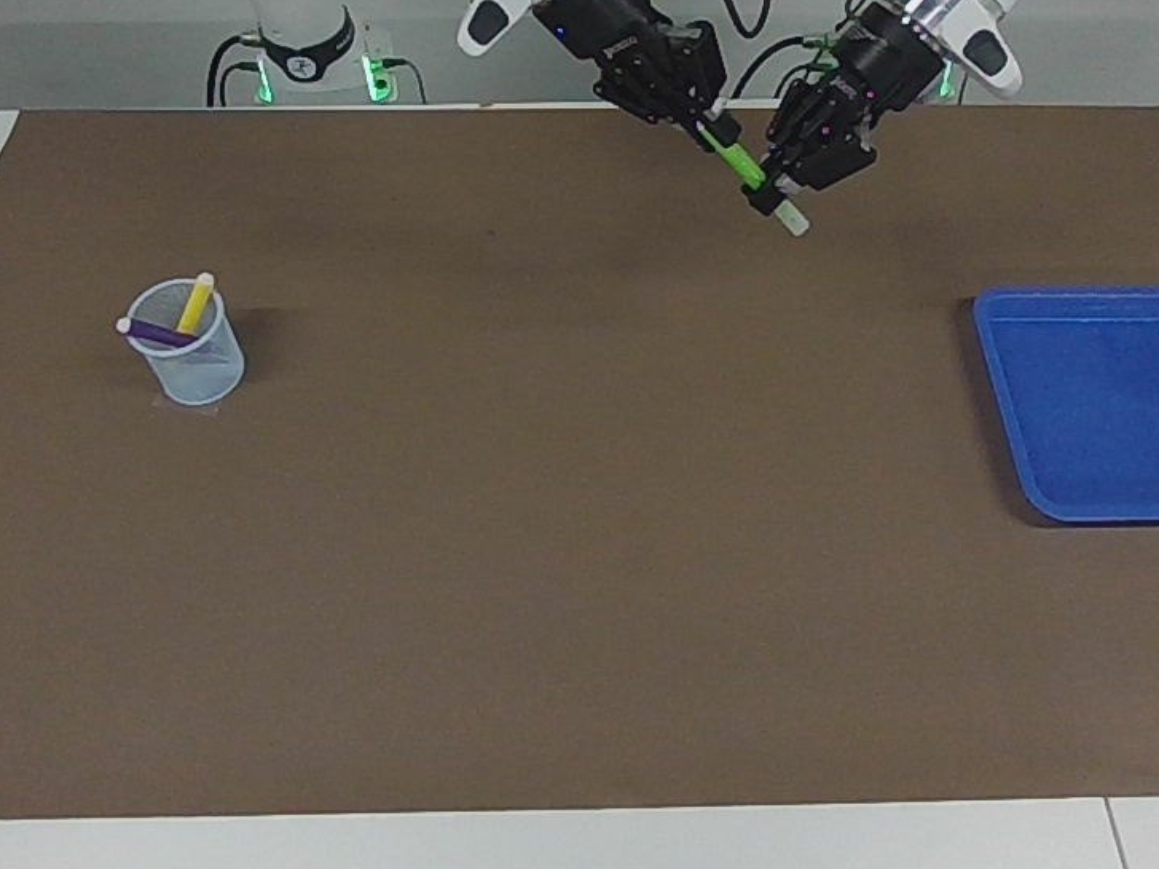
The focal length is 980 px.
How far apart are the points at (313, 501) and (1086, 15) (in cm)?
176.7
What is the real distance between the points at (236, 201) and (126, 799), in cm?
62.7
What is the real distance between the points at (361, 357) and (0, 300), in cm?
40.2
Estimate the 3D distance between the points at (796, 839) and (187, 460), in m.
0.65
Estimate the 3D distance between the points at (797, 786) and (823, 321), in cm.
46.3
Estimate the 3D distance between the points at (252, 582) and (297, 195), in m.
0.46
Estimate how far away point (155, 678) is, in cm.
83.8
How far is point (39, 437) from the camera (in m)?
0.96
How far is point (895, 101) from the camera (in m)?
0.73
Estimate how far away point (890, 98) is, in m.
0.73
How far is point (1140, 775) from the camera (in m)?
0.80
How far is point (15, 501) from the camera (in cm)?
92.3
